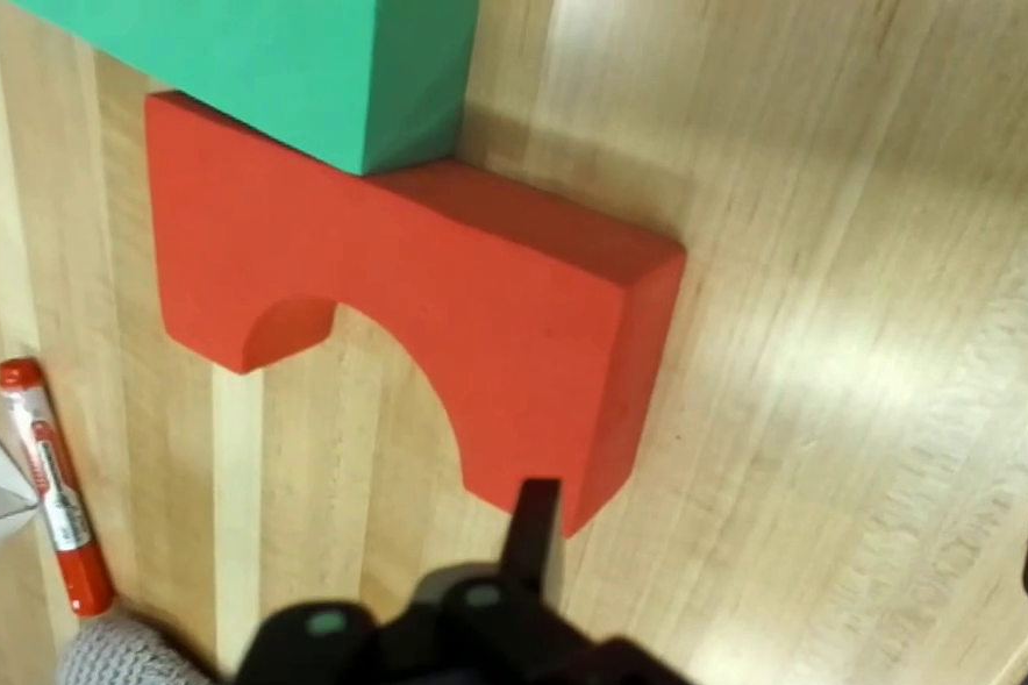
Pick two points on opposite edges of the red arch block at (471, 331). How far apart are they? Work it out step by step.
Real size: about 15.1 cm
Edges: (153, 212), (648, 398)
Apparent size = sqrt((648 - 153)^2 + (398 - 212)^2) = 529 px
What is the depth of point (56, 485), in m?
0.390
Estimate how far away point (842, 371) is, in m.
0.207
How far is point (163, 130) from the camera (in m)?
0.227
